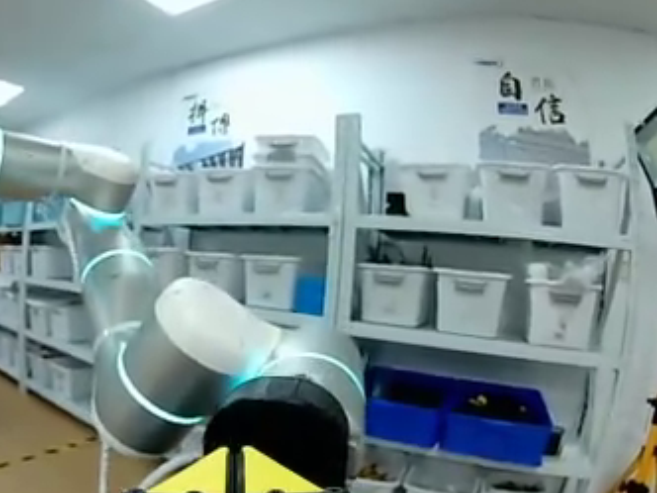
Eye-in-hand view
Please tell me the depth of the spot at pixel [578, 446] as seen from the camera. Reply in plain English.
It's 4.5 feet away.

Need to know if the spot at pixel [432, 311] is further from the camera than the spot at pixel [483, 38]. Answer yes or no.
no

The spot at pixel [559, 101] closer than 3 feet to the lens? Answer yes or no.
no

Could you estimate how far the spot at pixel [406, 70] is from the camera? Reply in plain English.
It's about 7.1 feet away.

How far into the scene is the spot at pixel [125, 6], counting from the camera? Reply in plain English.
About 6.6 feet.

